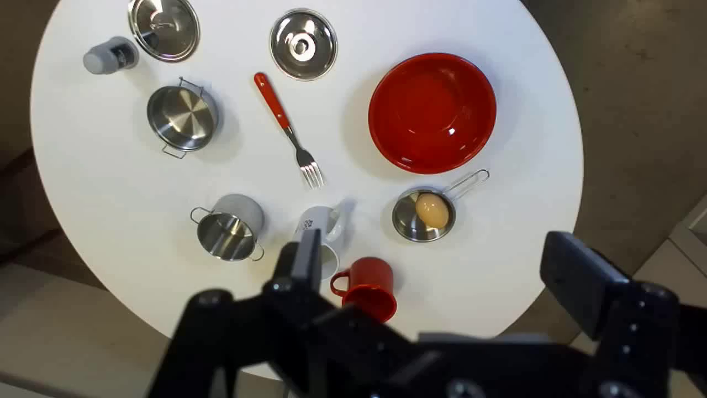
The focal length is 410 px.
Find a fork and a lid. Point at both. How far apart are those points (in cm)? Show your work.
Fork: at (305, 161), depth: about 62.9 cm
Lid: at (163, 20), depth: about 55.3 cm
Offset in the image plane: about 26.1 cm
Depth offset = 62.9 - 55.3 = 7.6 cm
Total distance = sqrt(offset in the image plane^2 + depth offset^2) = sqrt(26.1^2 + 7.6^2) = 27.2 cm
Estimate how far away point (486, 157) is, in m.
0.590
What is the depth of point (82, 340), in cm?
148.4
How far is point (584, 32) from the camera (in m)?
1.098
